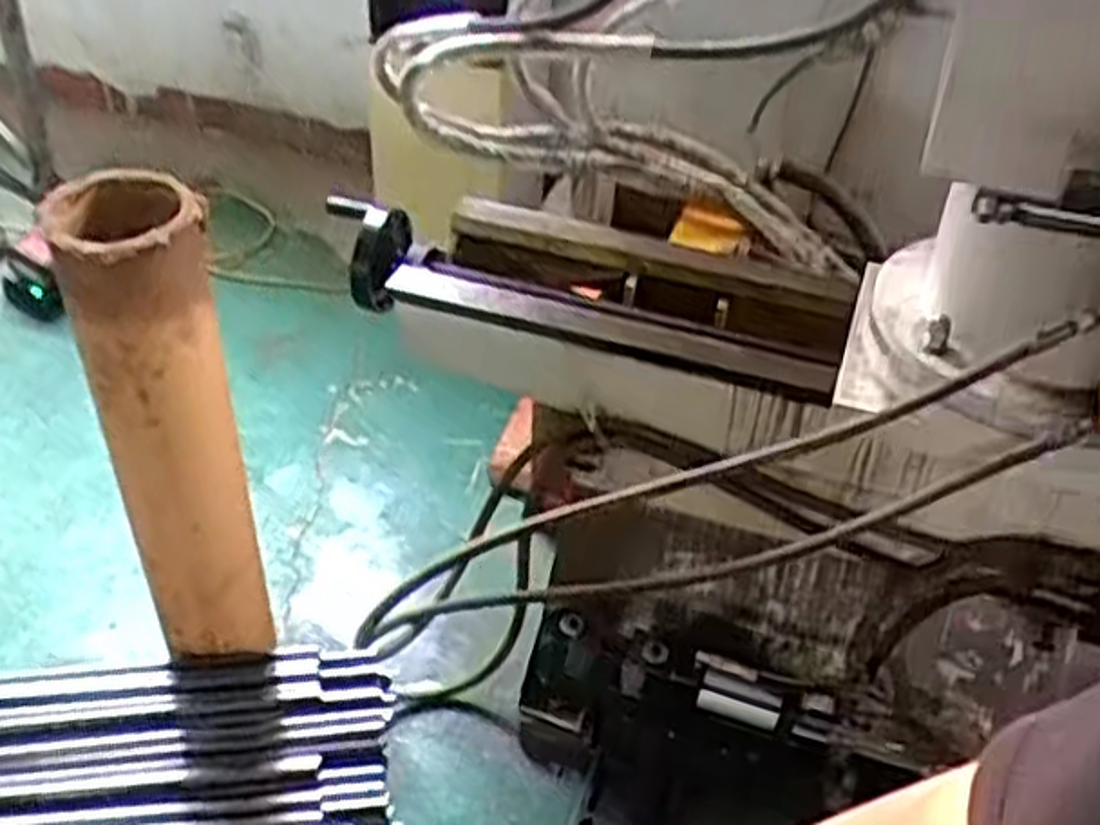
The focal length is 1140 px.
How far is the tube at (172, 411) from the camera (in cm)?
80.8
